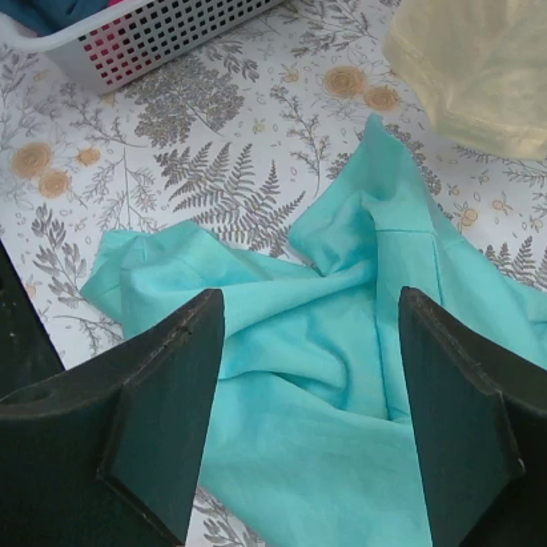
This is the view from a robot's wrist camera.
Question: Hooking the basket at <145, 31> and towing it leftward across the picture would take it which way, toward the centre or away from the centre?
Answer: away from the centre

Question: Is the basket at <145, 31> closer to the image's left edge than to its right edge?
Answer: yes

